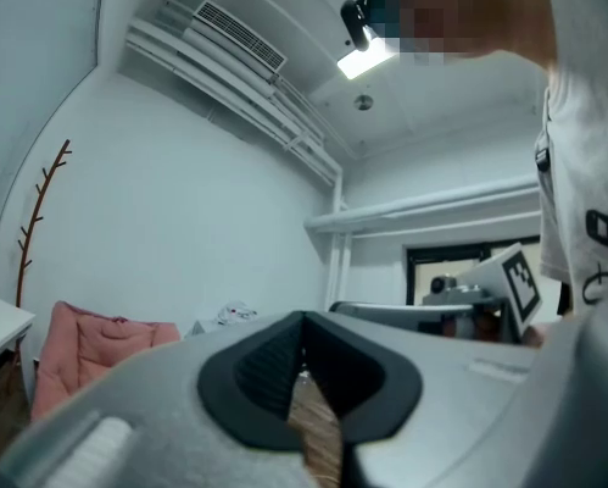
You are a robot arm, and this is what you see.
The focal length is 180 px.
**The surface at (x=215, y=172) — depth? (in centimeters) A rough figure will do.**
That's 157 centimeters.

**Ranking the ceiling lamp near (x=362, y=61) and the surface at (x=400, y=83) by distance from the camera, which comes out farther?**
Looks like the surface at (x=400, y=83).

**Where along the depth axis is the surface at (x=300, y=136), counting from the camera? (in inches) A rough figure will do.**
I'd say 69 inches.

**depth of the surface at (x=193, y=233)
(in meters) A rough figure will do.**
It's roughly 1.44 meters from the lens.

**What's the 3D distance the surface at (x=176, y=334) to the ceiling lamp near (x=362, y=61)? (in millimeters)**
It's about 2149 millimeters.

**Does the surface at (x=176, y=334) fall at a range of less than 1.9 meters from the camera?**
Yes

